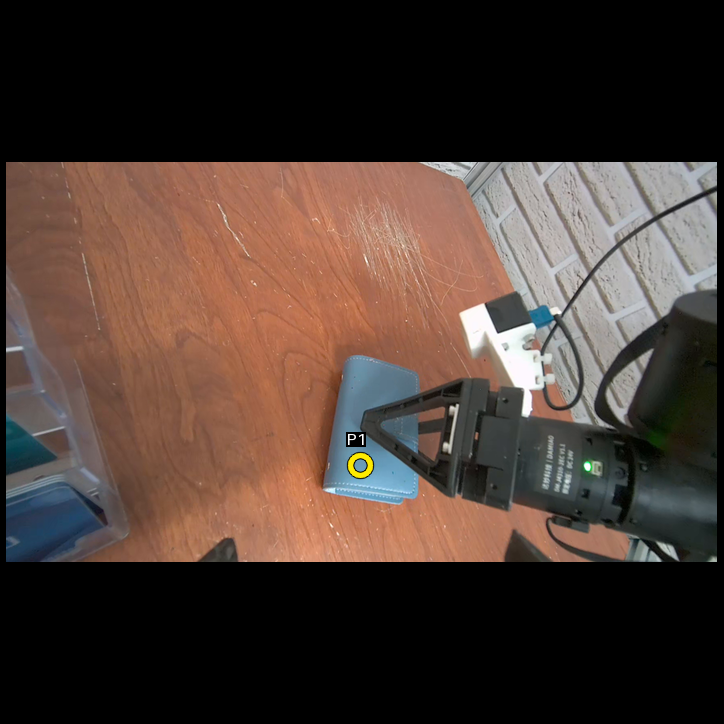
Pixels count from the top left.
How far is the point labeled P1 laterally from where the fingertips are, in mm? Left 7 mm
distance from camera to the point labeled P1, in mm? Approximately 205 mm
